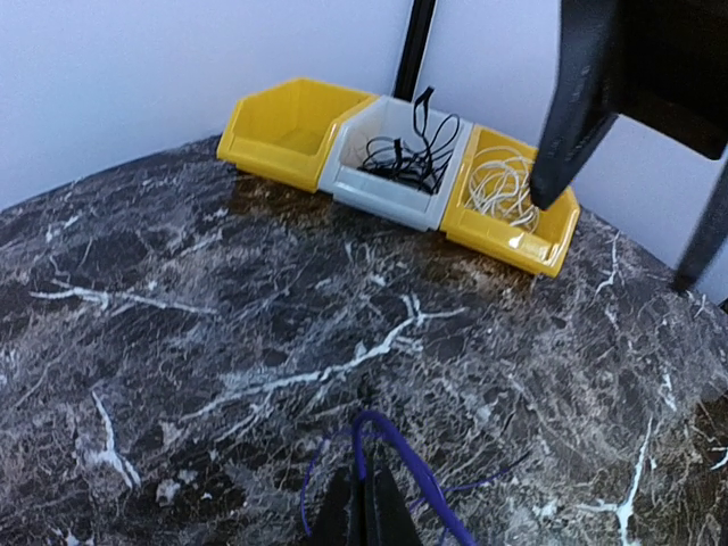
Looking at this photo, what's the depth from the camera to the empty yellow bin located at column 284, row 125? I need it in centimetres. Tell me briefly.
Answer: Roughly 48.7cm from the viewpoint.
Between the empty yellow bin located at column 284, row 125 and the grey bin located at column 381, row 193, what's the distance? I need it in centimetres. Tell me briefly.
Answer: Roughly 21.5cm in a straight line.
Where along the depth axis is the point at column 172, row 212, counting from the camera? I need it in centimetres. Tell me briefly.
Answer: About 34.8cm from the camera.
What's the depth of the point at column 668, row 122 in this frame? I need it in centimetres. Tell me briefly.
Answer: 11.1cm or so.
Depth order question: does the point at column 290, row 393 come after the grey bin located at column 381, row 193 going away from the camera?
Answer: no
